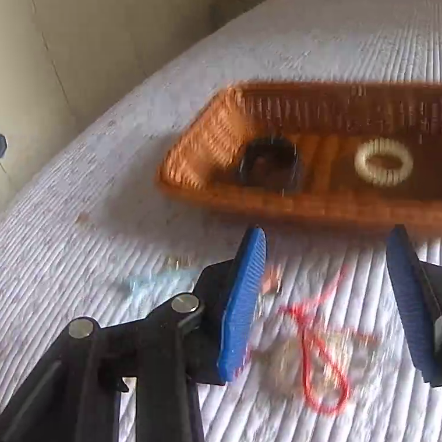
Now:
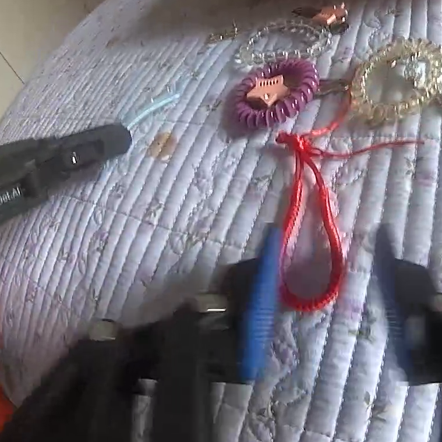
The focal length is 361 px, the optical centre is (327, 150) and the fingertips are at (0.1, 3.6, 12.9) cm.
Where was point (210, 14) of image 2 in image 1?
[170, 222]
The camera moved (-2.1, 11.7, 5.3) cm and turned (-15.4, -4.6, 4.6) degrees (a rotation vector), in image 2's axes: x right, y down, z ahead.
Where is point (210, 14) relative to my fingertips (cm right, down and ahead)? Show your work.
Match in image 1: (170, 222)
Lens distortion: too large to triangulate
Estimated depth ≈ 29.4 cm
Right of the camera ≈ -10.5 cm
Down from the camera ≈ -12.2 cm
Offset = (right, down, depth) − fingertips = (-10.5, -12.2, 29.4) − (0.1, 3.6, 12.9) = (-10.6, -15.8, 16.5) cm
Between the fingers? no
